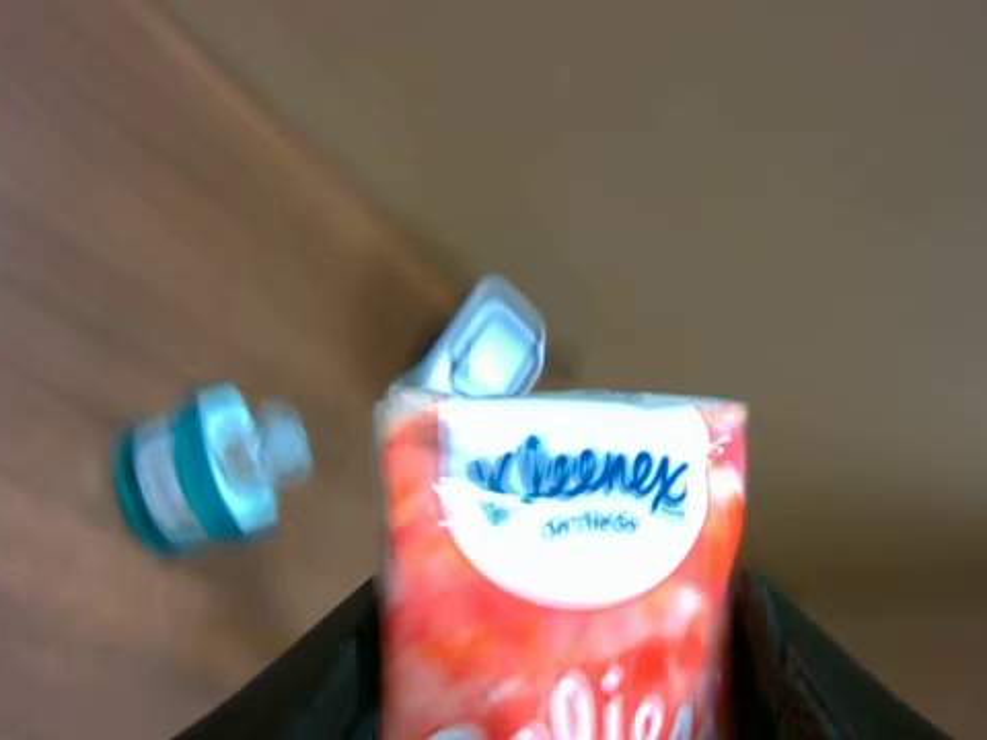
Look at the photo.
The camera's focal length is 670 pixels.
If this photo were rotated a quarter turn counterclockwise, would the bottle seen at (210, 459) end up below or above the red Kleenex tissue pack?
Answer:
Below.
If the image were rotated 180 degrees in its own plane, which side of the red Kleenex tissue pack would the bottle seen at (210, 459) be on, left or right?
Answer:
Right.
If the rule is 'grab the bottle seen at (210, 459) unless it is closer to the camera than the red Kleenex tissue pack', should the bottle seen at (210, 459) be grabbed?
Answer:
Yes.
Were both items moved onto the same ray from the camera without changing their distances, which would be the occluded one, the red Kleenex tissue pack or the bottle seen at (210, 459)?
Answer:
The bottle.
